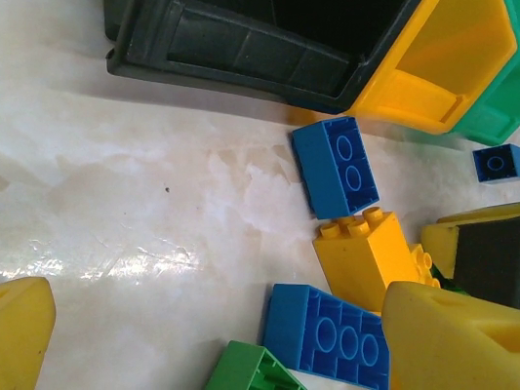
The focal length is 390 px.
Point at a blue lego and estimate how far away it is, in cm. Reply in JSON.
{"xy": [329, 148], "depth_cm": 18.4}
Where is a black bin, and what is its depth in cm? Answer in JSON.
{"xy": [267, 10], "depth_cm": 21.3}
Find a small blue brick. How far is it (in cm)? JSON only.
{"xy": [501, 163], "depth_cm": 35.7}
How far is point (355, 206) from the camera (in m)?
0.190
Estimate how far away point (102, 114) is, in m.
0.140
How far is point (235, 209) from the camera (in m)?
0.170
